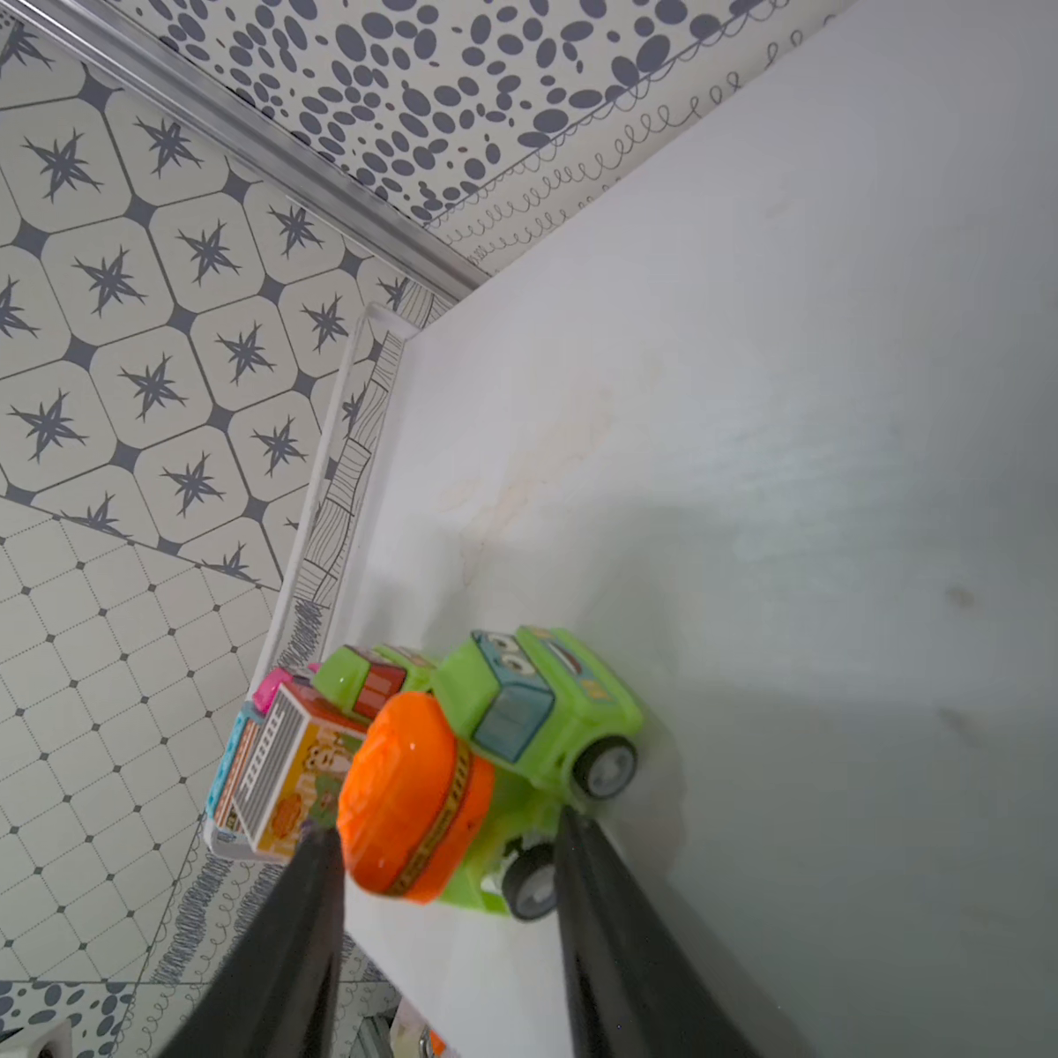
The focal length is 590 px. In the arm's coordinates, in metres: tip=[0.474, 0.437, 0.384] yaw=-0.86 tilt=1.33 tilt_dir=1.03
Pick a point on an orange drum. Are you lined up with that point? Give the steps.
Orange drum: pixel (420, 787)
Going straight down, the gripper lands at: (447, 855)
Offset right in the image ≈ 0.002 m
Offset up in the image ≈ 0.008 m
Image right, in the arm's axes = (cos(yaw), sin(yaw)) = (cos(-0.86), sin(-0.86)) = (0.652, -0.758)
Image up, in the arm's axes = (-sin(yaw), cos(yaw)) = (0.758, 0.652)
Move = offset right × image right + offset up × image up = 0.002 × (0.652, -0.758) + 0.008 × (0.758, 0.652) = (0.007, 0.004) m
Target = tip + move = (0.474, 0.437) + (0.007, 0.004) = (0.481, 0.441) m
Distance to move = √(0.007² + 0.004²) = 0.008 m
Lined up (within 0.02 m)? 0.008 < 0.02, so yes
